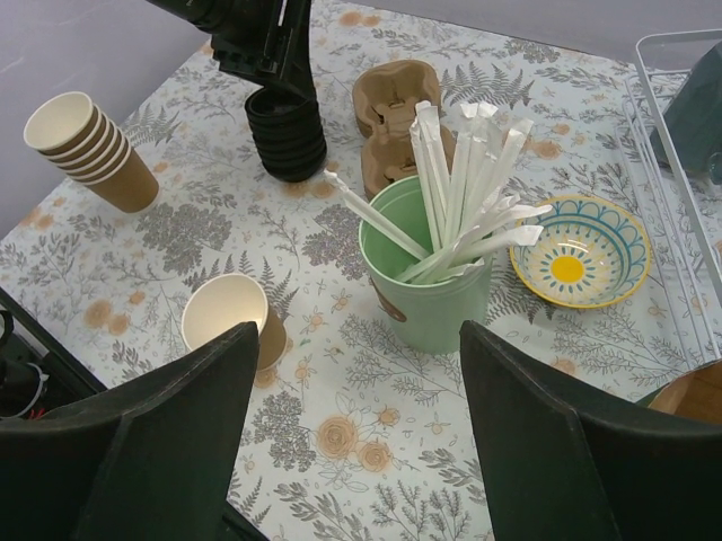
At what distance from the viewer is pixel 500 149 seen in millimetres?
302

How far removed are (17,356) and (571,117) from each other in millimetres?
751

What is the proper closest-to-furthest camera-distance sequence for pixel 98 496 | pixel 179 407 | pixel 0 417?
pixel 98 496, pixel 179 407, pixel 0 417

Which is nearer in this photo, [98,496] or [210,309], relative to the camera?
[98,496]

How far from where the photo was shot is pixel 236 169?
2.079 feet

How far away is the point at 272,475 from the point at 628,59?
26.78 inches

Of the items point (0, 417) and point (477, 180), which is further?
point (0, 417)

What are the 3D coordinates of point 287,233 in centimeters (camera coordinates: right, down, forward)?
(-9.4, -5.3, 56.1)

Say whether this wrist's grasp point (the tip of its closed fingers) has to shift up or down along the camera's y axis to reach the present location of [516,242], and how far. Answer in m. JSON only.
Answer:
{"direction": "up", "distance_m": 0.039}

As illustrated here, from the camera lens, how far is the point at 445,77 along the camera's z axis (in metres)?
0.63

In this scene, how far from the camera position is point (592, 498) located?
6.5 cm

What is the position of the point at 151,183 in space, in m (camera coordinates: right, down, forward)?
(-0.296, -0.130, 0.621)

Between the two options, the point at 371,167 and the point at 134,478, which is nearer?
the point at 134,478

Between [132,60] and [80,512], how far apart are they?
2.861 ft

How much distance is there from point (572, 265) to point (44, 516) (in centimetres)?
47.6

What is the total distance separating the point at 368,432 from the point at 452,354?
0.11m

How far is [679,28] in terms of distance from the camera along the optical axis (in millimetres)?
536

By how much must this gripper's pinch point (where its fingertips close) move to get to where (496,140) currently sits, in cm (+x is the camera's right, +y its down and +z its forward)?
(9.3, -11.1, 14.9)

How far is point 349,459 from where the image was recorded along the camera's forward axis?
0.42m

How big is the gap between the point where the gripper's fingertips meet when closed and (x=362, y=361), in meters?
0.32

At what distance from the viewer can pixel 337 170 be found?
1.944 ft

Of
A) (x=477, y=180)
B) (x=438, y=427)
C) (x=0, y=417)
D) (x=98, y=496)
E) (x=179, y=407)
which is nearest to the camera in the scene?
(x=98, y=496)

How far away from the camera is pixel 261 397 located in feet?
1.54

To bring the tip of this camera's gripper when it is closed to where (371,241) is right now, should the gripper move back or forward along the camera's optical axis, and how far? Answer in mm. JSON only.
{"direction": "forward", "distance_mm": 223}

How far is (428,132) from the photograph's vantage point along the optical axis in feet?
1.09

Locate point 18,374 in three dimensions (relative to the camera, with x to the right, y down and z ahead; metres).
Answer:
(-0.381, 0.110, 0.487)

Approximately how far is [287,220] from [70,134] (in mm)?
261
